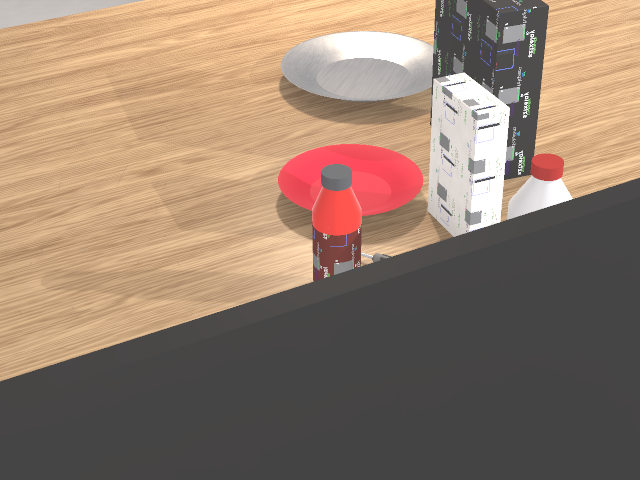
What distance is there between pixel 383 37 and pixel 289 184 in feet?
1.434

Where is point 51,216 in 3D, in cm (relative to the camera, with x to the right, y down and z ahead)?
(-30.8, -2.7, 133.2)

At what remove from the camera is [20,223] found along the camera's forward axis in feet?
4.329

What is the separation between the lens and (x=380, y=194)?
1.356m

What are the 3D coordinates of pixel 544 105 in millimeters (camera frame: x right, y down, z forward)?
(301, -180, 1555)

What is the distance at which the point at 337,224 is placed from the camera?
3.693ft

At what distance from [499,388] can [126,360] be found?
29.0 centimetres

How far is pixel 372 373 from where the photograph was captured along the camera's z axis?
74.3 cm

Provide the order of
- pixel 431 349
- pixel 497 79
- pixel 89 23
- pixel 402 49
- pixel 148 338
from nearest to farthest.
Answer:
pixel 148 338 → pixel 431 349 → pixel 497 79 → pixel 402 49 → pixel 89 23

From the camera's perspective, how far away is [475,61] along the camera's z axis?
134.6cm

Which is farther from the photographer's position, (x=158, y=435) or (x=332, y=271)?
(x=332, y=271)

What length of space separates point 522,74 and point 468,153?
16.6 cm

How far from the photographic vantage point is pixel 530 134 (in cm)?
136.6

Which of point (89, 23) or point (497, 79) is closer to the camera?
point (497, 79)

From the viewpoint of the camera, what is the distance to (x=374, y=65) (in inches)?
65.34

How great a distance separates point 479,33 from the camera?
1.322 metres

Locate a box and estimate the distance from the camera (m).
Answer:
[497,61], 1.296 m

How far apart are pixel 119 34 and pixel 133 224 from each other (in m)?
0.557
